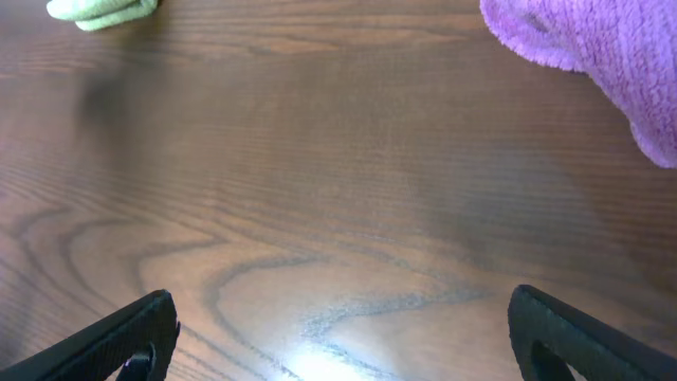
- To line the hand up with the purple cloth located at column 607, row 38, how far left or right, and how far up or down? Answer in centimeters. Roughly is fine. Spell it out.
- Right twelve centimetres, then up seven centimetres
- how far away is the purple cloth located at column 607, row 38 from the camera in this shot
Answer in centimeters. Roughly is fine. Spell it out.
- Fifteen centimetres
